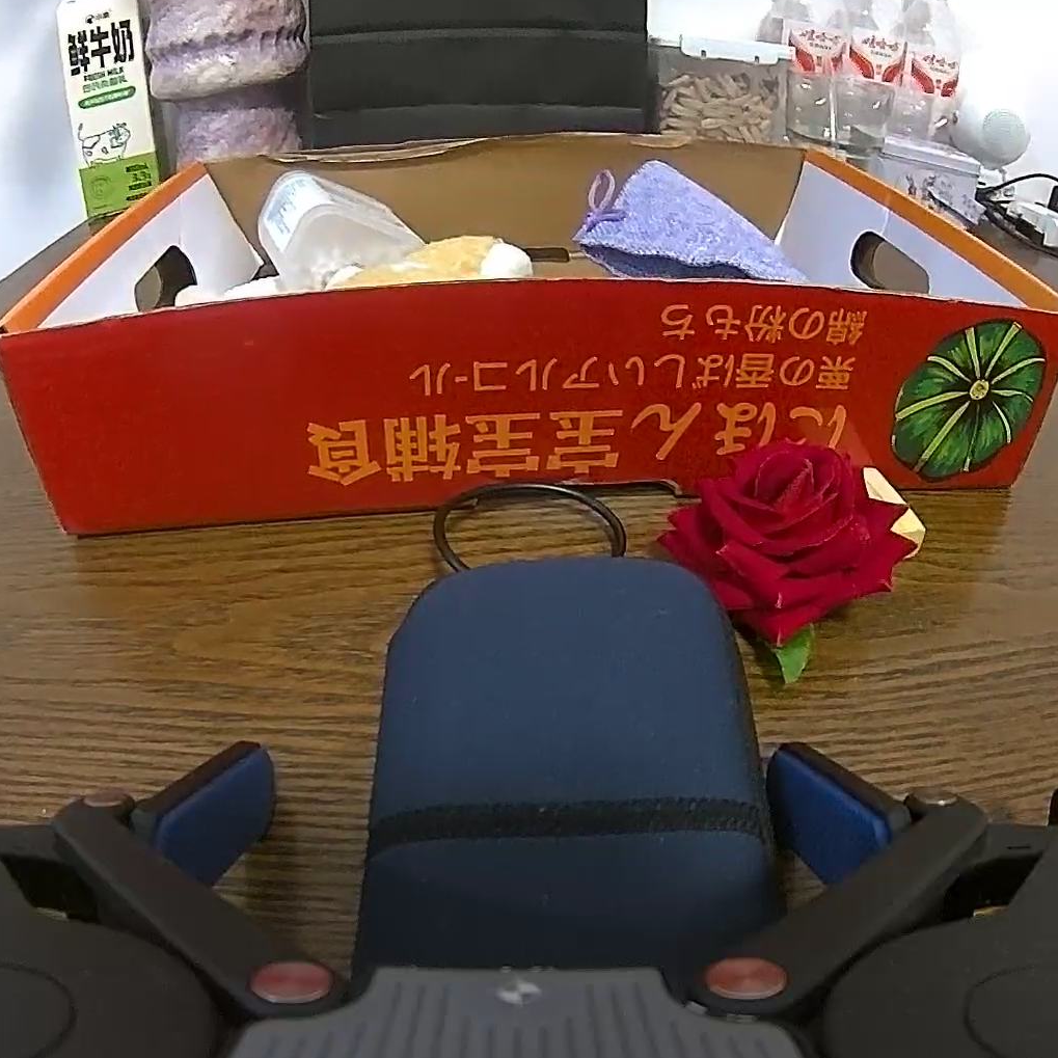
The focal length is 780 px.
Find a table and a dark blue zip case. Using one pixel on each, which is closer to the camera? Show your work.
Table: pixel (7, 657), depth ≈ 18.7 cm
Dark blue zip case: pixel (564, 741), depth ≈ 13.5 cm
Compare the depths: 13.5 < 18.7
Closer: dark blue zip case
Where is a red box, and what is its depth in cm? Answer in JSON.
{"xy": [527, 410], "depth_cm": 20.8}
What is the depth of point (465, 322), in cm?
18.7
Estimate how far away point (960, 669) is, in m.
0.184
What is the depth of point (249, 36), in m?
0.478
